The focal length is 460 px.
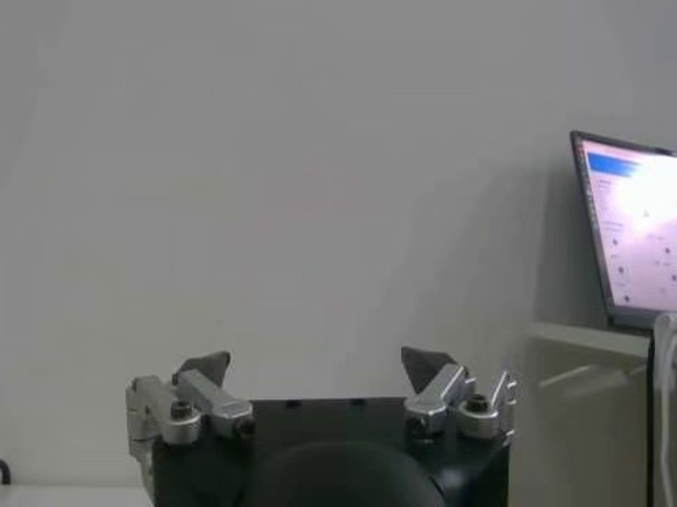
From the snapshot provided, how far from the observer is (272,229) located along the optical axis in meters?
0.518

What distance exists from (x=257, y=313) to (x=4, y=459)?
29.7cm

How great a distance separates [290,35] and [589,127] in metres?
0.424

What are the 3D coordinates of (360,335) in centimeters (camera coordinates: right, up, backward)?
(2.5, -9.7, -54.0)

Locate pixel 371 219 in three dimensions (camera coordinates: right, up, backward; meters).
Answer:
(0.038, 0.040, -0.552)

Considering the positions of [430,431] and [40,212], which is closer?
[430,431]

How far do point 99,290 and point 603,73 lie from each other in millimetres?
711

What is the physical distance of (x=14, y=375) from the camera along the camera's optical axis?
439 mm

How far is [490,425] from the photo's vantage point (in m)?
0.149

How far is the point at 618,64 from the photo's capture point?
0.665m

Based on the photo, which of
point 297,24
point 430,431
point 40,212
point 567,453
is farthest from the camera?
point 567,453

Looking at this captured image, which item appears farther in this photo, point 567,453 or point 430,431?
point 567,453

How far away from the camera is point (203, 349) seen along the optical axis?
490mm

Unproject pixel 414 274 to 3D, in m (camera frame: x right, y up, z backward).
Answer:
(0.091, -0.026, -0.562)

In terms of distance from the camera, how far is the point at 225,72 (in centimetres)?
51.3

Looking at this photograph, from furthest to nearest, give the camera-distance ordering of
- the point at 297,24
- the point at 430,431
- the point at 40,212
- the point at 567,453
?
the point at 567,453
the point at 297,24
the point at 40,212
the point at 430,431

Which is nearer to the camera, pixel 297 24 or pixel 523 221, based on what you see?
pixel 297 24

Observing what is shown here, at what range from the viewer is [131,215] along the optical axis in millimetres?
478

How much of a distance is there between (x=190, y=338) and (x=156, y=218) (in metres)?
0.137

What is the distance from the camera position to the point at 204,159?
1.647 feet

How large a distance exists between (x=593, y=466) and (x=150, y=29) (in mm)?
769

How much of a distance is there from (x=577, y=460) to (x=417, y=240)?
14.23 inches

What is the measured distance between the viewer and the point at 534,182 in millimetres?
616
